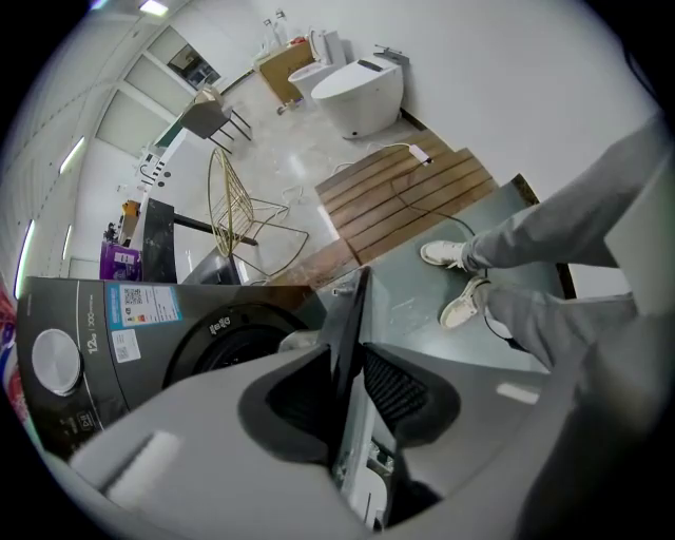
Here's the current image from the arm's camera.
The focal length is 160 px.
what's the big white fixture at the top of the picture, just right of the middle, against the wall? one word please toilet
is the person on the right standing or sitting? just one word standing
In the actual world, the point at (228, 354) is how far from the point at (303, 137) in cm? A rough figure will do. 172 centimetres
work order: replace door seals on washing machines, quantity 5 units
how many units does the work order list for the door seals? 5 units
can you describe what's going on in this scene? it's a fisheye view of a bright room with white walls, with a dark front-loading washing machine on the left and someone in grey trousers and pale shoes standing on the right. further back there's a wooden slatted platform, a gold wire chair and some white bathroom fixtures. black gripper parts show at the bottom.
